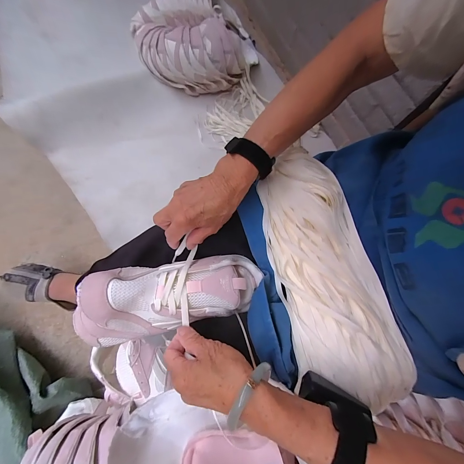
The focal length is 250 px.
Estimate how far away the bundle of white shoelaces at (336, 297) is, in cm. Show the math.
Edge pixels: (276, 161), (380, 413)
Real size ≈ 36.6 cm
Apparent size = √((380 − 276)² + (413 − 161)²) = 273 px
Distance from the camera = focal length × real size / apparent size = 250 × 36.6 / 273 = 33.5 cm
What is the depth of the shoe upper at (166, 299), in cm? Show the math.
Edge pixels: (72, 318), (261, 271)
Real size ≈ 26.6 cm
Apparent size = √((261 − 72)² + (318 − 271)²) = 195 px
Distance from the camera = focal length × real size / apparent size = 250 × 26.6 / 195 = 34.1 cm
